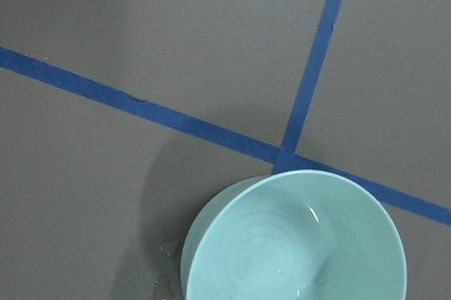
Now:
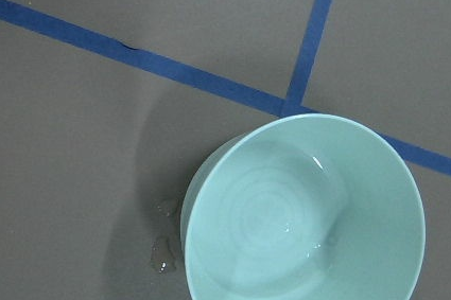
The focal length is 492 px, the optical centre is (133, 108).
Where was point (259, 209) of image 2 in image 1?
[254, 250]
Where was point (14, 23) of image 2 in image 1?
[30, 77]
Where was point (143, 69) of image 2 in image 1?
[149, 119]
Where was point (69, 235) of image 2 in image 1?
[77, 274]
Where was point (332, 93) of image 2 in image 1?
[324, 143]
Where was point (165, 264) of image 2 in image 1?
out of view
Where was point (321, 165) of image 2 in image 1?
[312, 210]
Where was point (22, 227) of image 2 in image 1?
[34, 266]
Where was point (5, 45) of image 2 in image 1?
[22, 96]
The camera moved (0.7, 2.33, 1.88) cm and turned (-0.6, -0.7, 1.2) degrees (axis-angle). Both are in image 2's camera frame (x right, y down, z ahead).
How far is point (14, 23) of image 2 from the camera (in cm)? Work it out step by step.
Match in image 1: (30, 77)
Lens distortion: small
Without the rotation = (30, 77) rotated by (0.6, 0.7, -1.2) degrees = (36, 74)
Disparity in y = 74 - 23 = 51 px
Pixels from centre = 74 - 108 = -34 px
Depth = (focal length × move down - pixels from centre × move ahead) / disparity = (492 × 2.33 - (-34) × 1.88) / 51 = (1146.36 - (-63.92)) / 51 = 1210.28 / 51 = 23.7 cm
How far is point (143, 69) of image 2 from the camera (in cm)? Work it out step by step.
Match in image 1: (149, 119)
Lens distortion: small
Without the rotation = (149, 119) rotated by (0.6, 0.7, -1.2) degrees = (155, 113)
Disparity in y = 113 - 69 = 44 px
Pixels from centre = 113 - 108 = 5 px
Depth = (focal length × move down - pixels from centre × move ahead) / disparity = (492 × 2.33 - 5 × 1.88) / 44 = (1146.36 - 9.4) / 44 = 1136.96 / 44 = 25.8 cm
